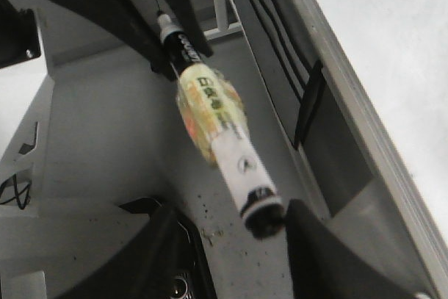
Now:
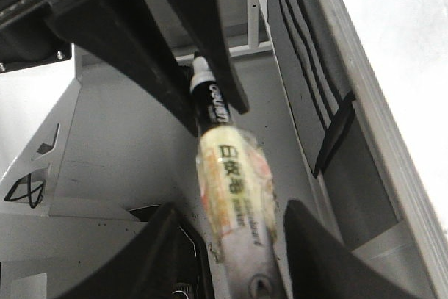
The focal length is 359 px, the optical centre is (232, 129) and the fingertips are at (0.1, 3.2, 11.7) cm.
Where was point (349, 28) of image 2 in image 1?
out of view
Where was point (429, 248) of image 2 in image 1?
[399, 193]
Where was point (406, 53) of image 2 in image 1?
[362, 13]
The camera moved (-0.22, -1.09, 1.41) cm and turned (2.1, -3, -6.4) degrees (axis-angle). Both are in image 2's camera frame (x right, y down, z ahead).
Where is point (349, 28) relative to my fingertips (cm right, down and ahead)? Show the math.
In image 1: out of view, so can't triangulate
Depth by eye ~ 30.7 cm
Right of the camera = (x - centre x) * depth / focal length = (349 - 232) * 30.7 / 359 = 10.0 cm
Down from the camera = (y - centre y) * depth / focal length = (28 - 129) * 30.7 / 359 = -8.6 cm
From the fingertips = (right, down, depth) - fingertips = (10.0, -8.6, 30.7) - (0.1, 3.2, 11.7) = (9.9, -11.8, 19.0) cm
Between the fingers? no
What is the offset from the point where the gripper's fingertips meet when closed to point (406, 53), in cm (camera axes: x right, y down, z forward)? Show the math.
In image 1: (362, 13)
Lens distortion: small
Corrected for the turn = (362, 13) rotated by (-2.1, 3, 6.4) degrees = (394, 41)
Disparity in x = 394 - 406 = -12 px
Pixels from centre = 394 - 232 = 162 px
Depth = (focal length * move right - pixels from centre * move ahead) / disparity = (359 * (-0.22) - 162 * 1.41) / (-12) = (-78.98 - 228.42) / (-12) = -307.4 / (-12) = 25.6 cm
Right of the camera = (x - centre x) * depth / focal length = (406 - 232) * 25.6 / 359 = 12.4 cm
Down from the camera = (y - centre y) * depth / focal length = (53 - 129) * 25.6 / 359 = -5.4 cm
From the fingertips = (right, down, depth) - fingertips = (12.4, -5.4, 25.6) - (0.1, 3.2, 11.7) = (12.3, -8.6, 13.9) cm
Between the fingers? no
